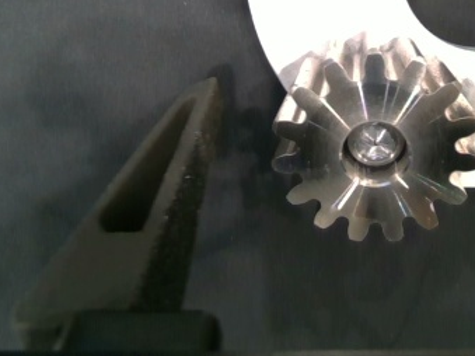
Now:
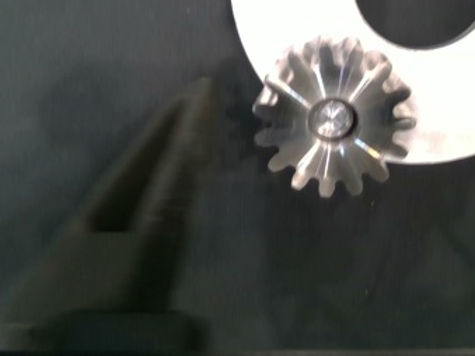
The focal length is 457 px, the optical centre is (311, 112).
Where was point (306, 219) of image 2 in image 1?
[324, 250]
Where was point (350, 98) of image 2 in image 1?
[397, 120]
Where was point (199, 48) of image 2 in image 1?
[202, 43]
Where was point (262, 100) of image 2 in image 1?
[285, 115]
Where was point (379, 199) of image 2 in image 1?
[419, 229]
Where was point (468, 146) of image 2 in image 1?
out of view
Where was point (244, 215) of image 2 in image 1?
[256, 243]
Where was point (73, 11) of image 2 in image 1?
out of view
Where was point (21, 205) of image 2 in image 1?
out of view
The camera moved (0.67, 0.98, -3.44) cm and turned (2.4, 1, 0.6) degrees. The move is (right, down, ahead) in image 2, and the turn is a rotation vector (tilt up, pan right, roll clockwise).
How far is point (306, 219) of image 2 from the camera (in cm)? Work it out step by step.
In image 1: (324, 250)
Lens distortion: small
With the camera's turn undone = (324, 250) rotated by (-2.4, -1, -0.6) degrees = (318, 271)
Parallax in y = 271 - 219 = 52 px
Pixels from centre = 271 - 112 = 159 px
Depth = (focal length × move down - pixels from centre × move ahead) / parallax = (457 × 0.98 - 159 × (-3.44)) / 52 = (447.86 - (-546.96)) / 52 = 994.82 / 52 = 19.1 cm
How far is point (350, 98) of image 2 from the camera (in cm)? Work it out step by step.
In image 1: (397, 120)
Lens distortion: small
With the camera's turn undone = (397, 120) rotated by (-2.4, -1, -0.6) degrees = (389, 138)
Parallax in y = 138 - 98 = 40 px
Pixels from centre = 138 - 112 = 26 px
Depth = (focal length × move down - pixels from centre × move ahead) / parallax = (457 × 0.98 - 26 × (-3.44)) / 40 = (447.86 - (-89.44)) / 40 = 537.3 / 40 = 13.4 cm
